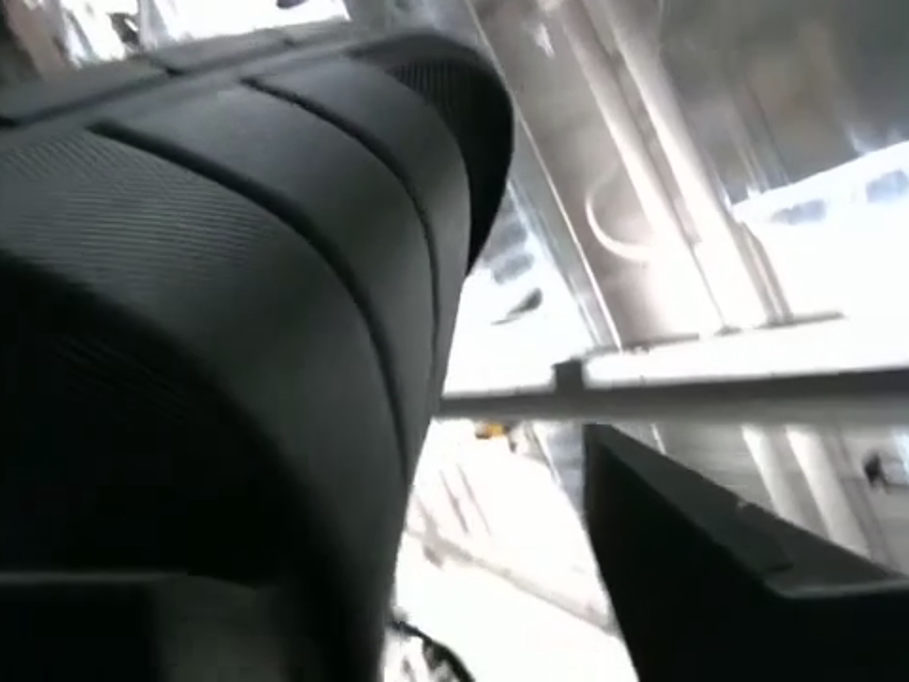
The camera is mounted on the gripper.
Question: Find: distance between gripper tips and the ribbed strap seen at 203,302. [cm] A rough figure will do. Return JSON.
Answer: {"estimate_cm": 6}

